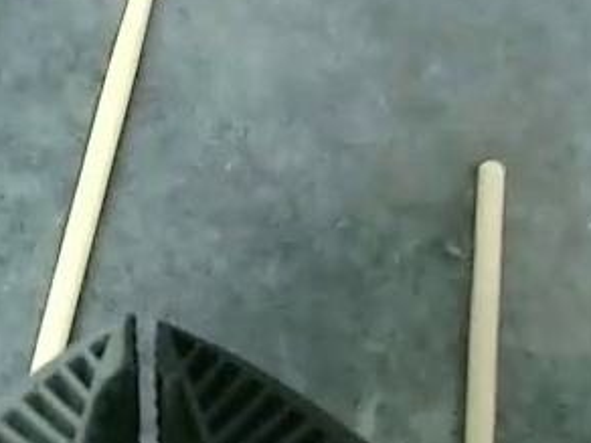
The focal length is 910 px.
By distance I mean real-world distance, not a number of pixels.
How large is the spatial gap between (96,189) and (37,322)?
0.03 m

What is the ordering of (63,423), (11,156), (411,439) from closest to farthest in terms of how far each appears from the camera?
(63,423) < (11,156) < (411,439)

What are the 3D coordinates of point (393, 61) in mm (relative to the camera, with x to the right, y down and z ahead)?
(21, -35, 202)

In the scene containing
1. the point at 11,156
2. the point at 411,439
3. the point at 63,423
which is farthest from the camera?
the point at 411,439

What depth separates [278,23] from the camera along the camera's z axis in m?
0.20

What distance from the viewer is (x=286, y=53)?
19.5 cm

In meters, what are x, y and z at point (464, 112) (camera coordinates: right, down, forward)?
(0.037, -0.024, 0.207)

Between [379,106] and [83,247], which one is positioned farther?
[379,106]

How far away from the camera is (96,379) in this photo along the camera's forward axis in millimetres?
111

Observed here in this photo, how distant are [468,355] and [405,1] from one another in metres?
0.08

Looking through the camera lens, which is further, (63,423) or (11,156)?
(11,156)

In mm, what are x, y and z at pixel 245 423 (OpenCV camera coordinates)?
(-6, 23, 106)

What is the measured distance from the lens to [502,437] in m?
0.20

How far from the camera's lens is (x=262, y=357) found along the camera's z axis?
19.1cm

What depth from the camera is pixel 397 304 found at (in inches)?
7.86

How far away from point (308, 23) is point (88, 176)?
58mm

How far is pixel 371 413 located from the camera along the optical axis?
19.7cm

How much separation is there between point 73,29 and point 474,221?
0.10m

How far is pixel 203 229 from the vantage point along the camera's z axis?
188 millimetres

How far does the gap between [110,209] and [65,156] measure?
0.046 ft

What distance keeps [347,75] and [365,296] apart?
0.05 meters

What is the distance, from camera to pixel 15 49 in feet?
0.58

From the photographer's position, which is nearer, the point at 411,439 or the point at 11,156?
the point at 11,156
